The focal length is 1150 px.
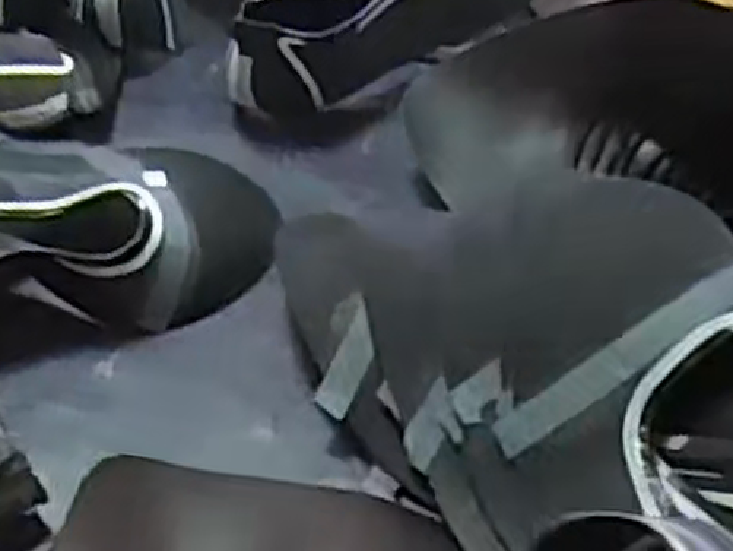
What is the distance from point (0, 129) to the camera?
2.116ft

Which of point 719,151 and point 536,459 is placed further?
point 719,151

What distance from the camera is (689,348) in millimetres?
435

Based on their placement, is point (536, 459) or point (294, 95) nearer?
point (536, 459)

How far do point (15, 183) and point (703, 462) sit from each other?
339 millimetres

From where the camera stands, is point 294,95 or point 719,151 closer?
point 719,151

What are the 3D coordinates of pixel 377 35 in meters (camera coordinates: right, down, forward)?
(0.006, -0.135, 0.652)

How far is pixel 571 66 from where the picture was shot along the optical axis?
22.51 inches

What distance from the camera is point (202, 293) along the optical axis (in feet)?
1.75

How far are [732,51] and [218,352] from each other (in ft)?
0.90

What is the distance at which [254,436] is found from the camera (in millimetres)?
500

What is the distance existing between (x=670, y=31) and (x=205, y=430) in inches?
11.13

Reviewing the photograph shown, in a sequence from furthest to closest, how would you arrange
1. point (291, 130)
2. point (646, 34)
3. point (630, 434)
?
1. point (291, 130)
2. point (646, 34)
3. point (630, 434)

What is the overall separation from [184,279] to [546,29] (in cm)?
21.3

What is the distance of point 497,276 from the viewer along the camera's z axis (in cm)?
45.9

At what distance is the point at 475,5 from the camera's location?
0.67 metres

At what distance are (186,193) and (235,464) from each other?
134 millimetres

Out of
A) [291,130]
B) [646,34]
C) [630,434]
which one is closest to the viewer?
[630,434]

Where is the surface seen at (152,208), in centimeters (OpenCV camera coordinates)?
(-9.8, -3.1, 52.4)

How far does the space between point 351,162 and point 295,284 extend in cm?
14.5

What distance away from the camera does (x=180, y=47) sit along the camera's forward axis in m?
0.69

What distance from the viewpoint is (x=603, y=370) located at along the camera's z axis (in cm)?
43.8

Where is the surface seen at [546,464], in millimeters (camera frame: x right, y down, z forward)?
(70, 73, 444)
